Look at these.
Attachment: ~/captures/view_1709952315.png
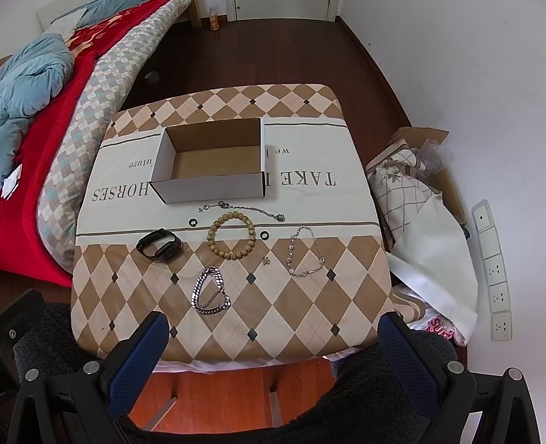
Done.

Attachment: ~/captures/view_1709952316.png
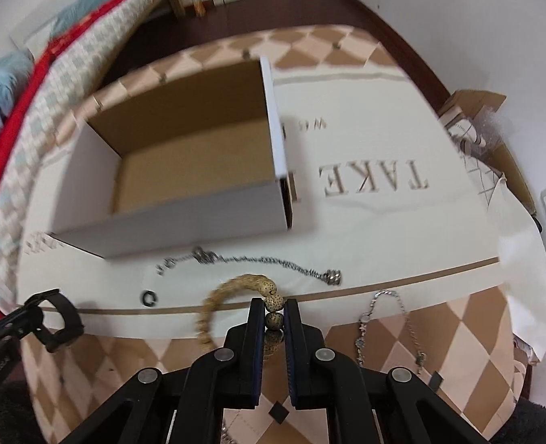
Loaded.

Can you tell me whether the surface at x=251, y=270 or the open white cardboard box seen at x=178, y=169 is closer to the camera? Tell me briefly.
Closer: the surface at x=251, y=270
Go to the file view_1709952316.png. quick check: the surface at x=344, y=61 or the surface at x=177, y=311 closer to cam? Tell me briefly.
Looks like the surface at x=177, y=311.
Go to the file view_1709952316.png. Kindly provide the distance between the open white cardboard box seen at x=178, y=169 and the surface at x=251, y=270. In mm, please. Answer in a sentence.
They're about 117 millimetres apart.
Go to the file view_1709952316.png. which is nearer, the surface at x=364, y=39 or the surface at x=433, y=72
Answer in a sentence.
I'd say the surface at x=364, y=39.
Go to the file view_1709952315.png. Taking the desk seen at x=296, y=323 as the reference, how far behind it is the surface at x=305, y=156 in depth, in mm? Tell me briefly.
117 millimetres farther.
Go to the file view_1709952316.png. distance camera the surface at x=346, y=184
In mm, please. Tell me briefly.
Approximately 193 millimetres.
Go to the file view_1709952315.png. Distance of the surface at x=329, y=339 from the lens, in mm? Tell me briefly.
Looks like 326 millimetres.
